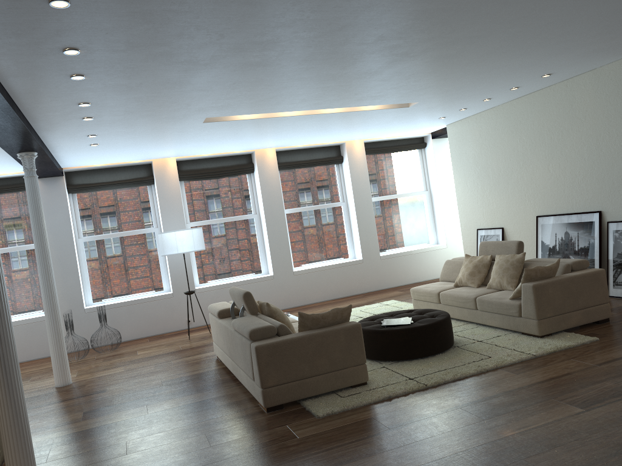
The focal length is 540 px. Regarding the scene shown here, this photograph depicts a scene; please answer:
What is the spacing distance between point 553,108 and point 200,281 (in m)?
6.50

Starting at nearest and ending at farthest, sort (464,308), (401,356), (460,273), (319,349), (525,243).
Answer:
(319,349) < (401,356) < (464,308) < (460,273) < (525,243)

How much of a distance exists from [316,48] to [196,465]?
3.37 m

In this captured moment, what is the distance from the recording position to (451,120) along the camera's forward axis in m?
9.70

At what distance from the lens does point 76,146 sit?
7138 millimetres

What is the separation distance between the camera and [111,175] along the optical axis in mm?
9381

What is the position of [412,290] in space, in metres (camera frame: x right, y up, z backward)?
(1.49, -0.84, -7.86)

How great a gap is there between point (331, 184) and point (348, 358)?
640cm

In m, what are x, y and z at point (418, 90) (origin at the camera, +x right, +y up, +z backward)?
(1.35, 1.79, -6.75)

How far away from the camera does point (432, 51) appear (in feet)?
16.8

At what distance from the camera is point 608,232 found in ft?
23.4

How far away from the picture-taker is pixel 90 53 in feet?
12.8

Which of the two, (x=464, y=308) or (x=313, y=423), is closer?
(x=313, y=423)

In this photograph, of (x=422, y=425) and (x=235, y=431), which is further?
(x=235, y=431)

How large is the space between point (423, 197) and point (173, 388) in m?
7.33

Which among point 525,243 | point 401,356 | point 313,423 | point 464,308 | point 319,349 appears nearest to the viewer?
point 313,423

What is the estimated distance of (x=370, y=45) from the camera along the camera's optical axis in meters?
4.66

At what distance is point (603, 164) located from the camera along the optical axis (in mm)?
7110

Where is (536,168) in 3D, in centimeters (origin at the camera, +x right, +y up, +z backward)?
(344, 99, -824)

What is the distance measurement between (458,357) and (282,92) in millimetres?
3321

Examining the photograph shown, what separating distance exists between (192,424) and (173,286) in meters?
5.08

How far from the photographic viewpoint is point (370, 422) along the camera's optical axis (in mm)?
4049

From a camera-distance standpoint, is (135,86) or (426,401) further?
(135,86)
